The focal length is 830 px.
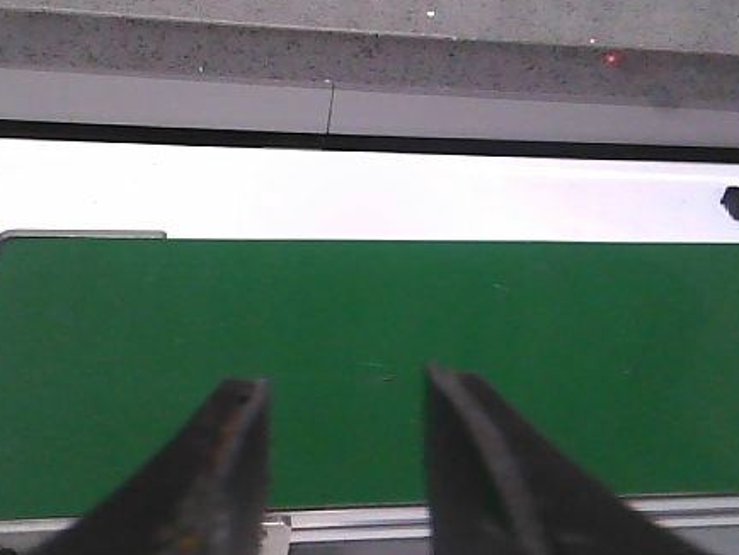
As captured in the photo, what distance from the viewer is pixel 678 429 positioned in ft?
1.165

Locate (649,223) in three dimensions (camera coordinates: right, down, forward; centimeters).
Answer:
(19.1, -3.7, 57.8)

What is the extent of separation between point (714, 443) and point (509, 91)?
0.984ft

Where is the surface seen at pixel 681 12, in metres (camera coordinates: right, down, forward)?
(0.227, -0.193, 0.610)

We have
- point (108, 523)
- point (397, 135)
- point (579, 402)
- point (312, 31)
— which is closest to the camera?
point (108, 523)

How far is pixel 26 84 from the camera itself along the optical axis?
1.769ft

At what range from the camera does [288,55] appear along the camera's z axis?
0.537 metres

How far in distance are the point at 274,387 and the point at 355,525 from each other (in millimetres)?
64

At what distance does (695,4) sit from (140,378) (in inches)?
19.92

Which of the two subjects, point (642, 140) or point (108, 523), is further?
point (642, 140)

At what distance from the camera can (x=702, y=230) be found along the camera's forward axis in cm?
57.9

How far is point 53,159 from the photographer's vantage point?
1.790ft

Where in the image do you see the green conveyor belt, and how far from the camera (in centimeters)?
(479, 360), 36.9 centimeters

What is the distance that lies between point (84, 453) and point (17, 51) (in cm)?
31.6

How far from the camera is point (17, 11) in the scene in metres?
0.497

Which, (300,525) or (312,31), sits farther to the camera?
(312,31)

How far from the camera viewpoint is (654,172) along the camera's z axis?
0.626m

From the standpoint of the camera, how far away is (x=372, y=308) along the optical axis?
38.4cm
